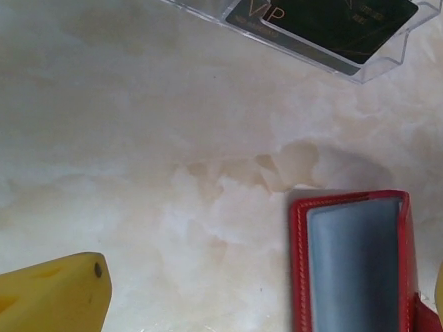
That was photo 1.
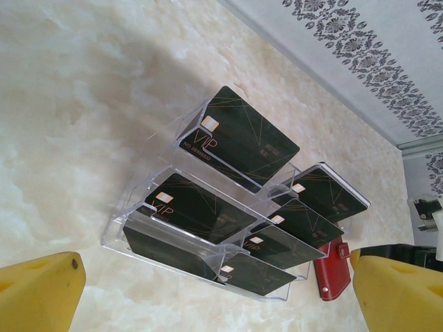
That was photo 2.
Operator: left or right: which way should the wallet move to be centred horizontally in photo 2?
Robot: left
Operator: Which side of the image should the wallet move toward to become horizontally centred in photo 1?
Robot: left
